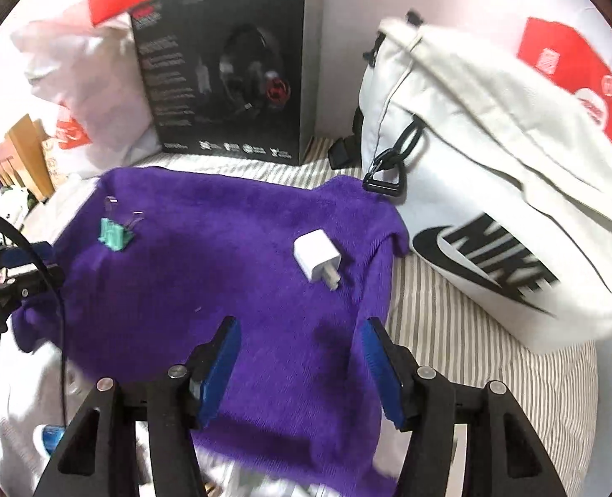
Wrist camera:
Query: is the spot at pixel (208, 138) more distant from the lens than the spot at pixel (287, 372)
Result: Yes.
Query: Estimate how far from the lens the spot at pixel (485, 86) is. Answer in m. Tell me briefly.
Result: It's 0.118 m away.
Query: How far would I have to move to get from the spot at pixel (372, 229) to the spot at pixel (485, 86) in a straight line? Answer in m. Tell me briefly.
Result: About 0.147 m.
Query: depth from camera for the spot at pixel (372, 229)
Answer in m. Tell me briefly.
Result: About 0.200 m.
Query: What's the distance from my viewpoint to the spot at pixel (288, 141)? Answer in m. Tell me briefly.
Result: Approximately 0.278 m.
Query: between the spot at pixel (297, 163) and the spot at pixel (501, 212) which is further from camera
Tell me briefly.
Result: The spot at pixel (297, 163) is the farther one.
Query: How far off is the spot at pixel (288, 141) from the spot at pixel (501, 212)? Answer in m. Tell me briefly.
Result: Estimated: 0.230 m.
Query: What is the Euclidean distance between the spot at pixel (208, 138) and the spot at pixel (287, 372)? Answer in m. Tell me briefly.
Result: Roughly 0.285 m.
